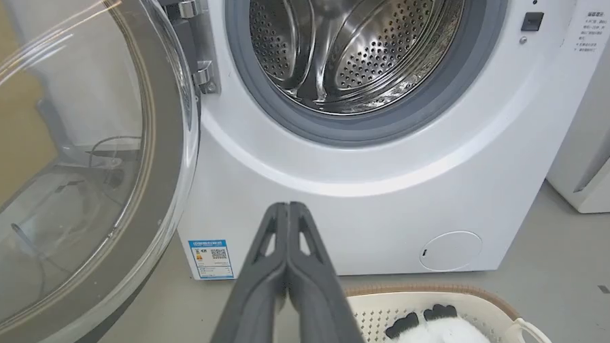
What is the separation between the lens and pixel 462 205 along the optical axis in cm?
55.9

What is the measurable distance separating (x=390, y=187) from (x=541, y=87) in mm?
242

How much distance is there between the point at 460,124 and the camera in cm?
49.7

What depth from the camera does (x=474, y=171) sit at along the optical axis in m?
0.519

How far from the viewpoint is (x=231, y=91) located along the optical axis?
0.461 m

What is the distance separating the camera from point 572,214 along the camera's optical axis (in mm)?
832

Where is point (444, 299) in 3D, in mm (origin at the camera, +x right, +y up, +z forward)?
(209, -193, 494)

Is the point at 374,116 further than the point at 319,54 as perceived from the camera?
No

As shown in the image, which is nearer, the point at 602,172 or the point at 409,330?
the point at 409,330

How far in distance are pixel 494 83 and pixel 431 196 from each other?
188mm

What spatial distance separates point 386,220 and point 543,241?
45.8cm

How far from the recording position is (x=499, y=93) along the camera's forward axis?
47.2 centimetres

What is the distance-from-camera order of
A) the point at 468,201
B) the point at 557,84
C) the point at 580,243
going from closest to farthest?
the point at 557,84 < the point at 468,201 < the point at 580,243

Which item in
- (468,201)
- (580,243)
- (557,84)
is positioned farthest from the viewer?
(580,243)

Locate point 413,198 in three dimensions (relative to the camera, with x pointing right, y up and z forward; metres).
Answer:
(0.175, -0.044, 0.547)

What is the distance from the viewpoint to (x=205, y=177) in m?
0.511

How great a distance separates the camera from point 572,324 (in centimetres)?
58.7

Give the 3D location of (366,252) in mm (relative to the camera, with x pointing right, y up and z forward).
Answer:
(112, -152, 617)

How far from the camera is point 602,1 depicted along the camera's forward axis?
38.9 centimetres

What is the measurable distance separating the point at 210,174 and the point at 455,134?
0.375 meters

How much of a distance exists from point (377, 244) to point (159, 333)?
1.434 ft

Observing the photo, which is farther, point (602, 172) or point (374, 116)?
point (602, 172)

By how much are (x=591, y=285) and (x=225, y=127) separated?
0.778 metres
